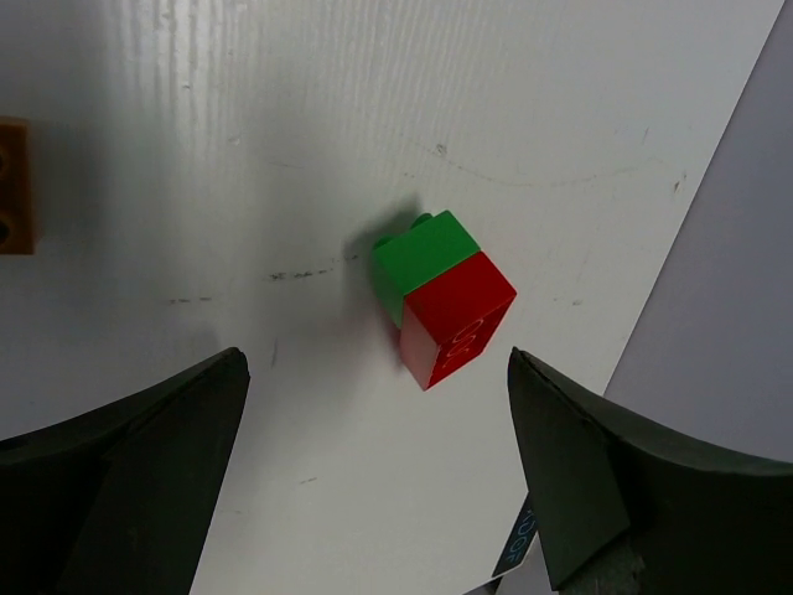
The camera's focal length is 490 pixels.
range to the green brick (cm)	15.8
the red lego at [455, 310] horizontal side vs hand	right
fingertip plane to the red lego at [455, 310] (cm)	1.4
